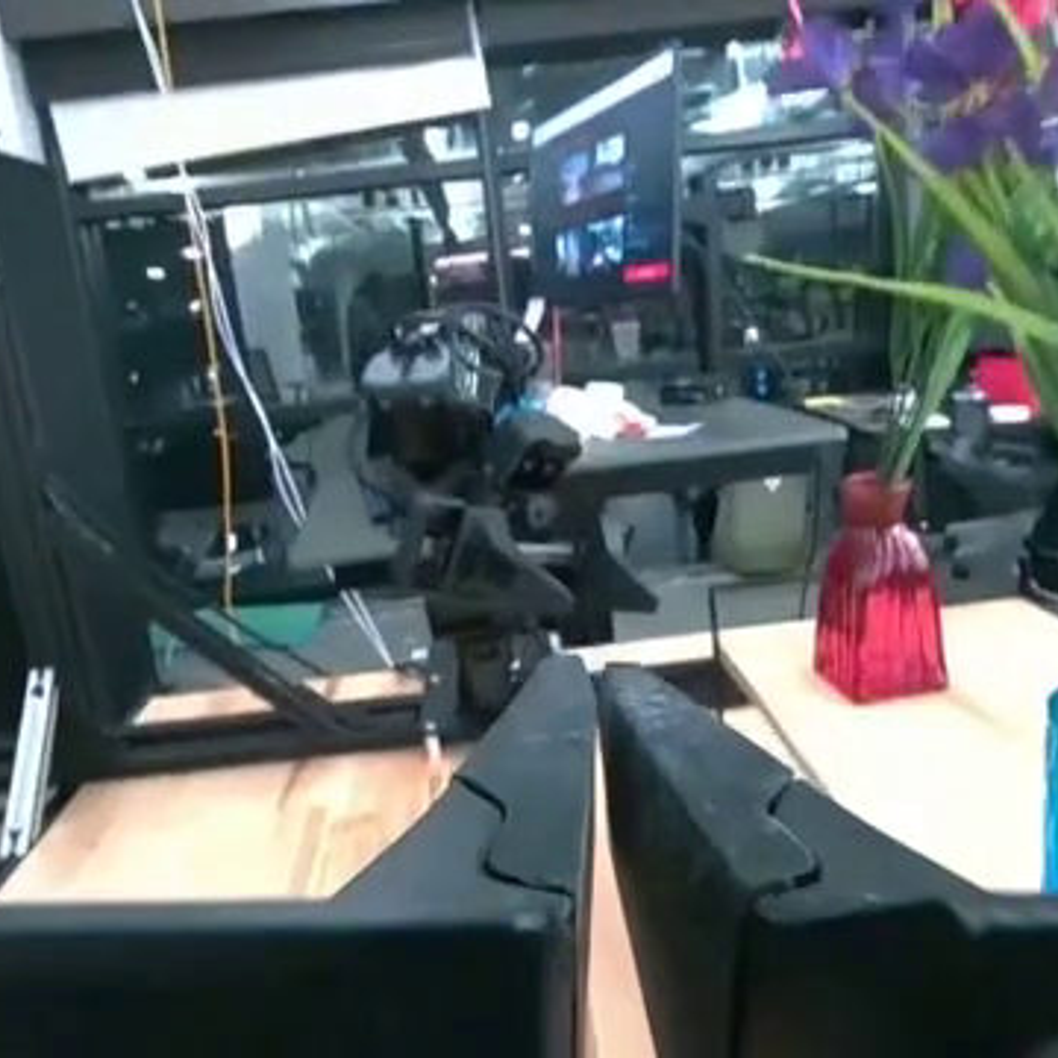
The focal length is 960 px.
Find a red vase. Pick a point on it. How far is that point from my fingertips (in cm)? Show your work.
Where the fingertips would meet: at (609, 692), depth ≈ 10.9 cm
Red vase: at (883, 621), depth ≈ 48.1 cm
Forward = object depth - fingertip depth = 48.1 - 10.9 = 37.2 cm
Right of the fingertips ≈ 17.5 cm
Down from the fingertips ≈ 2.8 cm
Straight-line distance = √(forward² + right² + down²) = √(37.2² + 17.5² + 2.8²) = 41.2 cm
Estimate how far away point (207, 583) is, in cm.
383.4
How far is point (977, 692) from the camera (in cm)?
47.5
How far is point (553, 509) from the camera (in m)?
0.617
